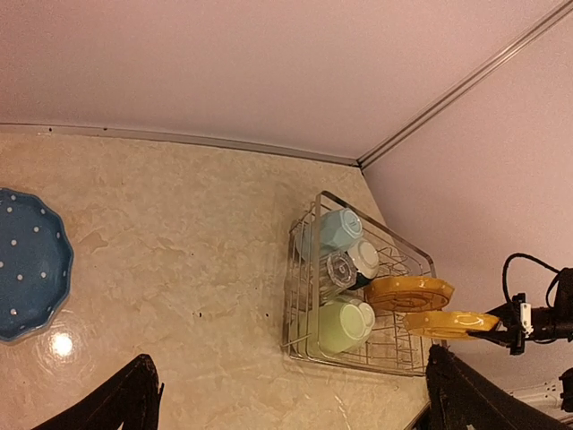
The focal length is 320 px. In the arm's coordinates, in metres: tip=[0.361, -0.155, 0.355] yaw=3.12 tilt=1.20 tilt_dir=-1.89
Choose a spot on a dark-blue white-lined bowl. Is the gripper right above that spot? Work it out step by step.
Dark-blue white-lined bowl: at (37, 254)
Where the gripper would land: (123, 392)
Error right in the image ≈ -0.153 m
Error up in the image ≈ 0.138 m
Image right, in the arm's axes = (cos(yaw), sin(yaw)) = (cos(3.12), sin(3.12)) = (-1.000, 0.022)
Image up, in the arm's axes = (-sin(yaw), cos(yaw)) = (-0.022, -1.000)
Move = error right × image right + error up × image up = -0.153 × (-1.000, 0.022) + 0.138 × (-0.022, -1.000) = (0.150, -0.141) m
New position = tip + move = (0.361, -0.155) + (0.150, -0.141) = (0.511, -0.296) m
Distance to move = √(0.150² + (-0.141)²) = 0.206 m
Lined up (within 0.02 m)? 0.206 ≥ 0.02, so no
